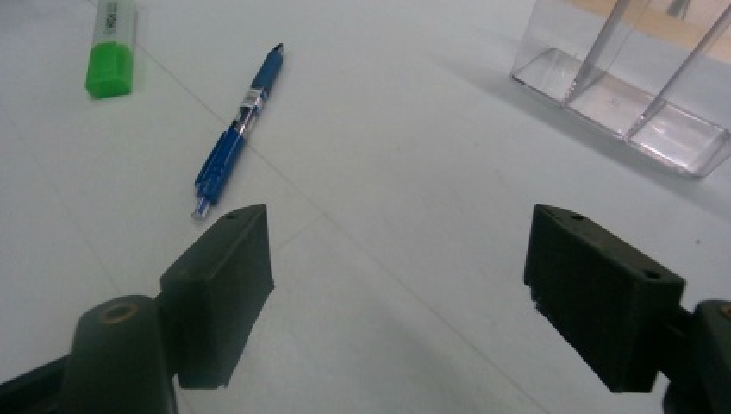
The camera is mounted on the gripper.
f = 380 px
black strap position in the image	Can't see any black strap
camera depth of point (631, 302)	6.8 cm
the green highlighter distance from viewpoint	24.5 cm
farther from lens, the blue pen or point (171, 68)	Point (171, 68)
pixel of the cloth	Not in this picture
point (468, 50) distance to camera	27.8 cm
